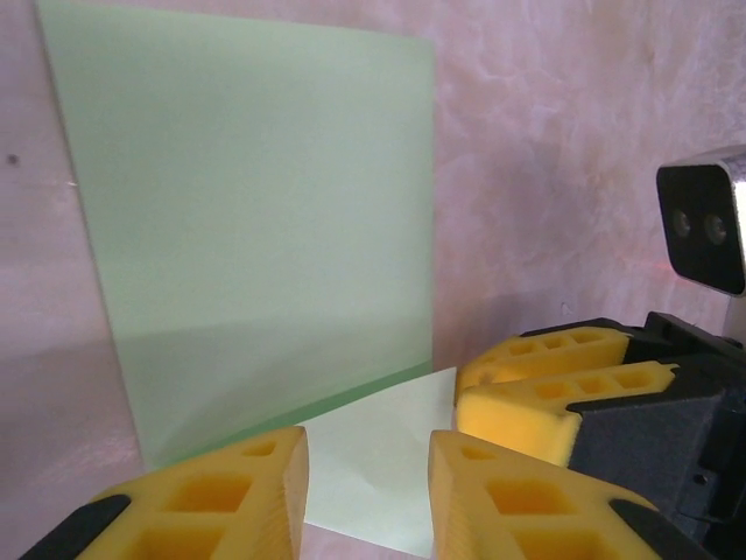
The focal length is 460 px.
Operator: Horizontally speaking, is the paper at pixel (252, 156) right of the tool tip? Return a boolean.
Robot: False
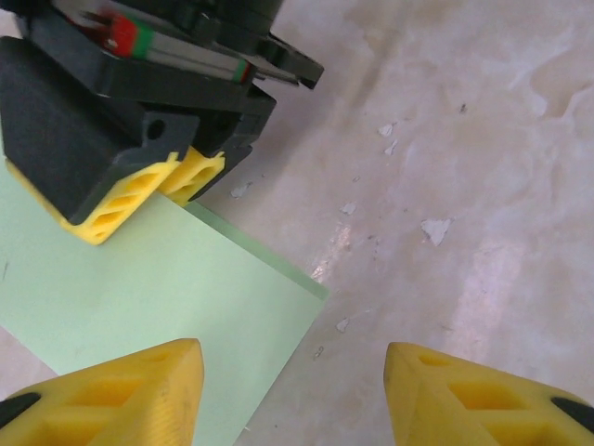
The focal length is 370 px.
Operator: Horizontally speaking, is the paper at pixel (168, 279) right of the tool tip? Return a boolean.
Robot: False
